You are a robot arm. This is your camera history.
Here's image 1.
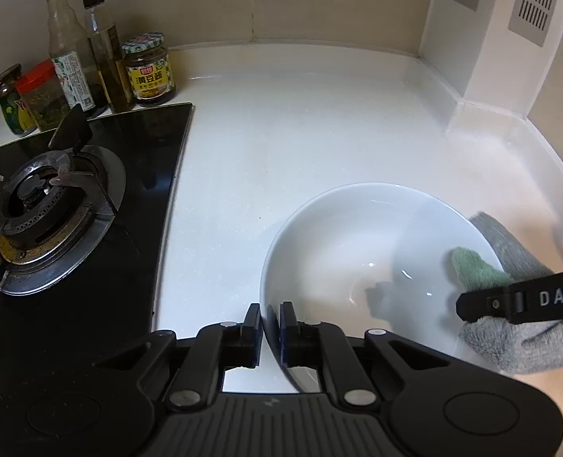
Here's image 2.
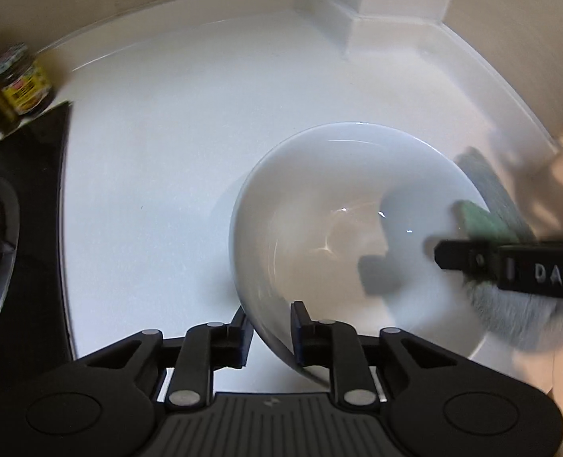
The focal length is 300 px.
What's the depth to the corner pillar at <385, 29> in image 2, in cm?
approximately 29.0 centimetres
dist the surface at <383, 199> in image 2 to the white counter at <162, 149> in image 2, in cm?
approximately 18.4 centimetres
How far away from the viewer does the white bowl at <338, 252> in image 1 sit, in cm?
approximately 19.8 centimetres
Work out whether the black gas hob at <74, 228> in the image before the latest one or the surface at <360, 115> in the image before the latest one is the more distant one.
the surface at <360, 115> in the image before the latest one
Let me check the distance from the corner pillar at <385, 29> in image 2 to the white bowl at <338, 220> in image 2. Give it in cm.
approximately 27.6 centimetres
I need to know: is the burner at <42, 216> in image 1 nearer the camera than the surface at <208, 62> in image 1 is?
yes
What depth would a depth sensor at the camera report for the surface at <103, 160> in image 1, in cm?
approximately 28.0 centimetres
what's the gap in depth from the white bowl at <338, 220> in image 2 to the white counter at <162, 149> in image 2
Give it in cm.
approximately 4.7 centimetres
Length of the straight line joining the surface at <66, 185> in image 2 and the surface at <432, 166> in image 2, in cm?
approximately 29.8 centimetres
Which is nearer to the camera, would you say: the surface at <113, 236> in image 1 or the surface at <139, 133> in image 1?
the surface at <113, 236> in image 1
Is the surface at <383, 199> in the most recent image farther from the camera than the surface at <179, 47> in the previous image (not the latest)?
no
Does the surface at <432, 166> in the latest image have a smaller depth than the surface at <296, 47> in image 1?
yes
